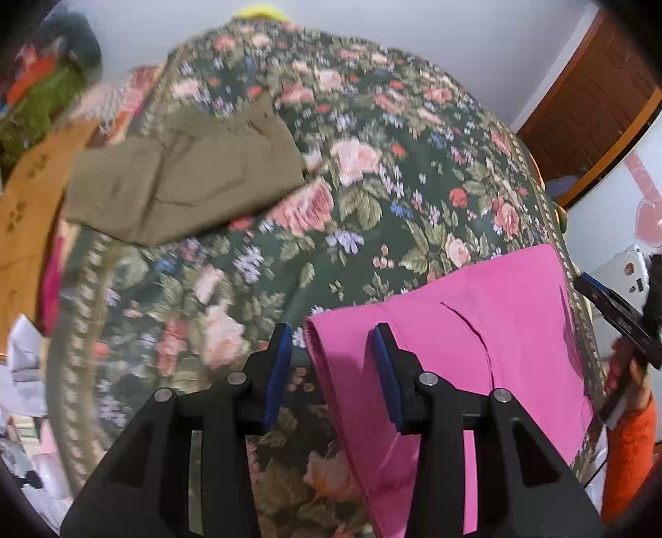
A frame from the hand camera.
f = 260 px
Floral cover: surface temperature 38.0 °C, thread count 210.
Give me the depth of the floral bedspread seen at (372, 198). Tell me briefly.

Maybe 21.3 cm.

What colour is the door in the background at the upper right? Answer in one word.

Brown

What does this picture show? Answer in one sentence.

Two black and blue gripper jaws are over a surface covered in dark green floral fabric, with folded pink and olive-brown cloth items lying on it, while a person in an orange sleeve holds another device at the right.

Find the depth of point (273, 465). Tell me briefly.

10.3 cm or so.

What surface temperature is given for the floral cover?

38.0 °C

distance from camera to point (382, 289)? Tell me briefly.

18.0 cm.

